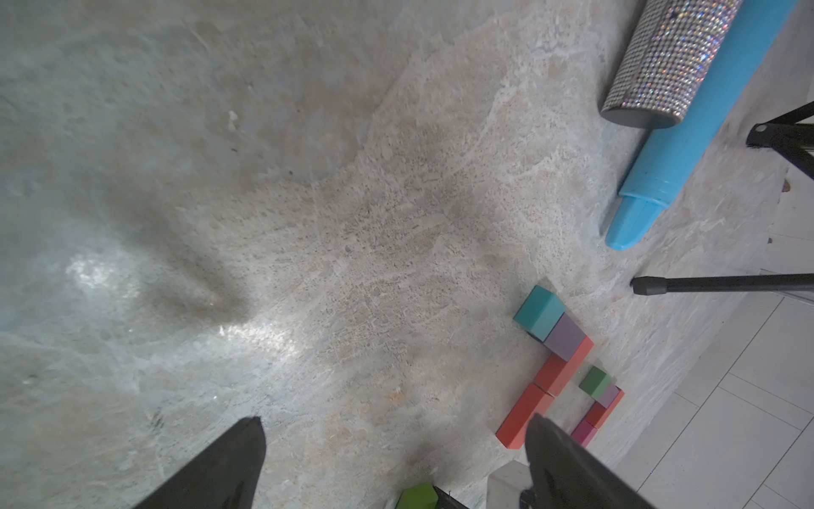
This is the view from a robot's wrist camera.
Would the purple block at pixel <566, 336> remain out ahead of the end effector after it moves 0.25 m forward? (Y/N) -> N
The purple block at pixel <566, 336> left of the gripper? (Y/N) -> N
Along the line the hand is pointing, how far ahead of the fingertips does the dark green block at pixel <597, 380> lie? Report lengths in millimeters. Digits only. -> 169
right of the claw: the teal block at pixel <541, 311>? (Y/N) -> Y
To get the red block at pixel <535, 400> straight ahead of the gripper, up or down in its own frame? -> down
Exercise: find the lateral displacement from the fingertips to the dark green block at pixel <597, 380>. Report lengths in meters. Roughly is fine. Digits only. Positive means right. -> 0.23
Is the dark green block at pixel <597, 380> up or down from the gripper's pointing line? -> down
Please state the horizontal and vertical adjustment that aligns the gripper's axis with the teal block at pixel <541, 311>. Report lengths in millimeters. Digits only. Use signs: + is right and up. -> 102, -30
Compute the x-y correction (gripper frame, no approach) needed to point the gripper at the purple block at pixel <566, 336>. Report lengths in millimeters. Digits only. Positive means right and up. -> 139, -65
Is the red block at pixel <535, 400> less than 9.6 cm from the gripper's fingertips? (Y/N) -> N
